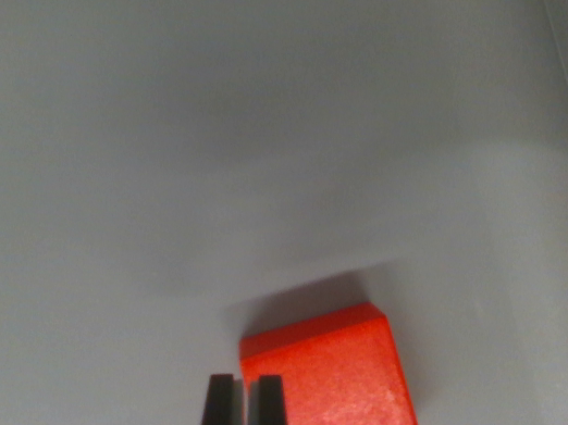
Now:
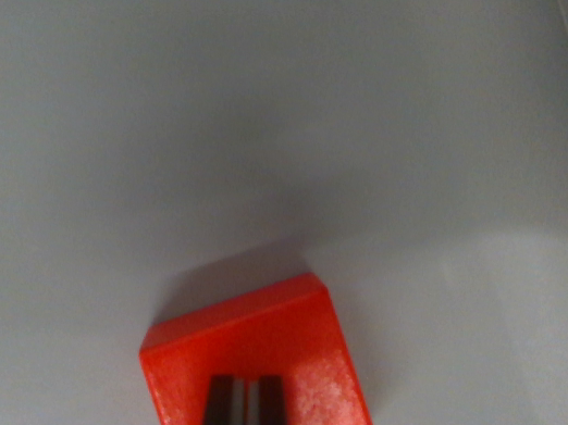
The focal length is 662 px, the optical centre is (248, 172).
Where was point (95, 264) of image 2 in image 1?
[199, 288]
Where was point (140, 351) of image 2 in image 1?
[240, 359]
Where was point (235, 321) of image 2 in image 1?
[314, 339]
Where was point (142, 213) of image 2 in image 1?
[237, 249]
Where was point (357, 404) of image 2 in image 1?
[406, 408]
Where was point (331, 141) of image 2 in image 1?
[389, 198]
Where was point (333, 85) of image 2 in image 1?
[392, 154]
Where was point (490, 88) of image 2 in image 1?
[517, 161]
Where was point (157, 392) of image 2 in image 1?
hidden
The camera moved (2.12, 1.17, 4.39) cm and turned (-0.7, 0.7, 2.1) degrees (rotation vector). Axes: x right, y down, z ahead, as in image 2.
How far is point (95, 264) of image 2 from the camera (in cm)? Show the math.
In image 1: (199, 288)
Lens distortion: small
With the camera's turn undone = (199, 288) rotated by (0.7, -0.7, -2.1) degrees = (195, 282)
Disparity in x = 195 - 95 = 100 px
Pixels from centre = 195 - 248 = -53 px
Depth = (focal length * move right - pixels from centre * move ahead) / disparity = (662 * 2.12 - (-53) * 4.39) / 100 = (1403.44 - (-232.67)) / 100 = 1636.11 / 100 = 16.4 cm
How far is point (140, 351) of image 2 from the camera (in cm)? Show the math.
In image 1: (240, 359)
Lens distortion: small
With the camera's turn undone = (240, 359) rotated by (0.7, -0.7, -2.1) degrees = (239, 351)
Disparity in x = 239 - 140 = 99 px
Pixels from centre = 239 - 248 = -9 px
Depth = (focal length * move right - pixels from centre * move ahead) / disparity = (662 * 2.12 - (-9) * 4.39) / 99 = (1403.44 - (-39.51)) / 99 = 1442.95 / 99 = 14.6 cm
